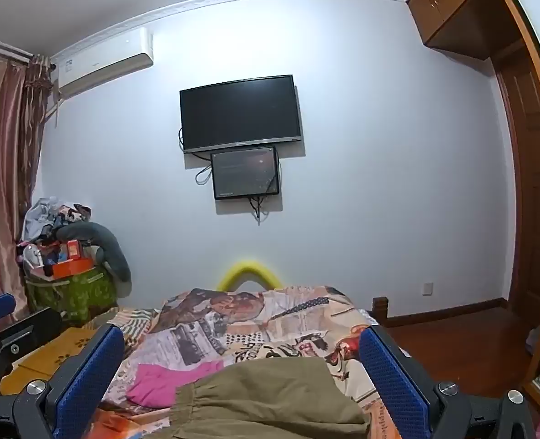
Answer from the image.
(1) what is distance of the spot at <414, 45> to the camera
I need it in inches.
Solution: 63.4 inches
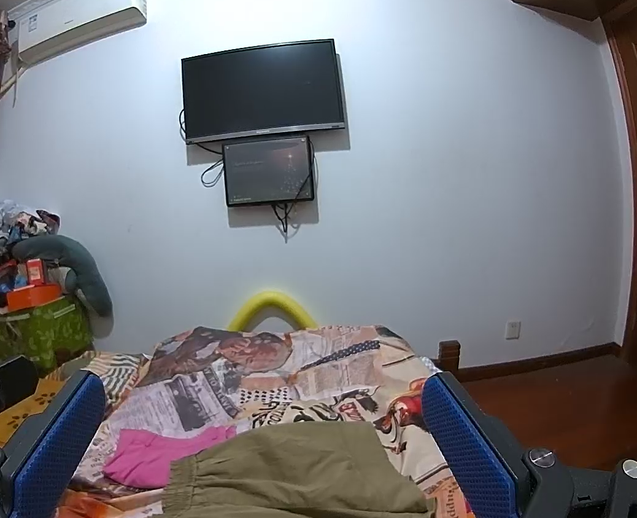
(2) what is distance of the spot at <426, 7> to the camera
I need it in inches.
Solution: 62.5 inches
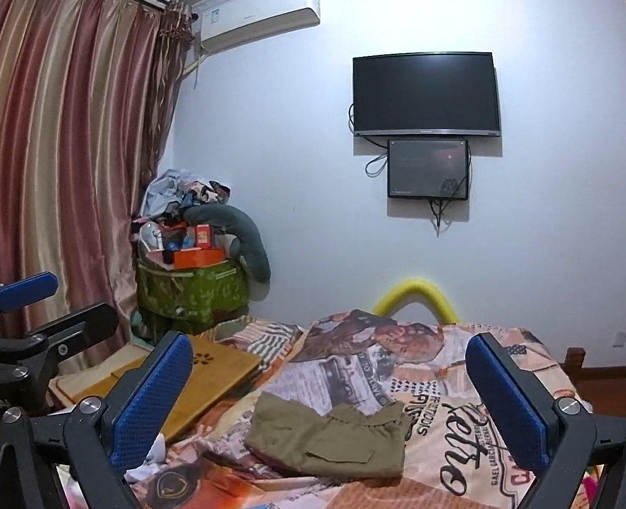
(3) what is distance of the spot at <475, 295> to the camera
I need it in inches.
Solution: 59.2 inches
